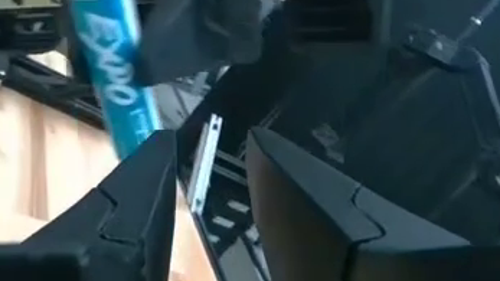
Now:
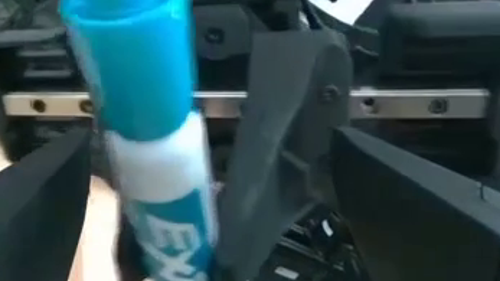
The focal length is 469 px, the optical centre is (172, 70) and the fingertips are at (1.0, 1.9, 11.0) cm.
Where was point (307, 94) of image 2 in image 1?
out of view
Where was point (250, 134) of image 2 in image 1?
out of view
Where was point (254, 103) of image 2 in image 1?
out of view
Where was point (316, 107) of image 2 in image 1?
out of view
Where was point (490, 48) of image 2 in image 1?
out of view
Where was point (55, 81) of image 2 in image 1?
out of view
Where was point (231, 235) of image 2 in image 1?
[150, 43]
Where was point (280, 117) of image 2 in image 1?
out of view
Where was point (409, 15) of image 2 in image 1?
out of view
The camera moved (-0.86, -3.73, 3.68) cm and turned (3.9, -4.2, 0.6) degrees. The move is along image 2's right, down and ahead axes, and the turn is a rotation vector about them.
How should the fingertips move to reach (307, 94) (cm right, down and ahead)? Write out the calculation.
In image 1: out of view, so can't triangulate
Estimated depth ≈ 13.4 cm
Right of the camera = (x - centre x) * depth / focal length = (307 - 172) * 13.4 / 469 = 3.9 cm
Down from the camera = (y - centre y) * depth / focal length = (94 - 70) * 13.4 / 469 = 0.7 cm
Offset = (right, down, depth) - fingertips = (3.9, 0.7, 13.4) - (1.0, 1.9, 11.0) = (2.9, -1.2, 2.4) cm
Would closing now pinch that exact spot? no
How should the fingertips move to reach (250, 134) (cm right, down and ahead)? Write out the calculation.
In image 1: out of view, so can't triangulate
Estimated depth ≈ 12.1 cm
Right of the camera = (x - centre x) * depth / focal length = (250 - 172) * 12.1 / 469 = 2.0 cm
Down from the camera = (y - centre y) * depth / focal length = (134 - 70) * 12.1 / 469 = 1.7 cm
Offset = (right, down, depth) - fingertips = (2.0, 1.7, 12.1) - (1.0, 1.9, 11.0) = (1.0, -0.2, 1.1) cm
Would closing now pinch that exact spot? maybe
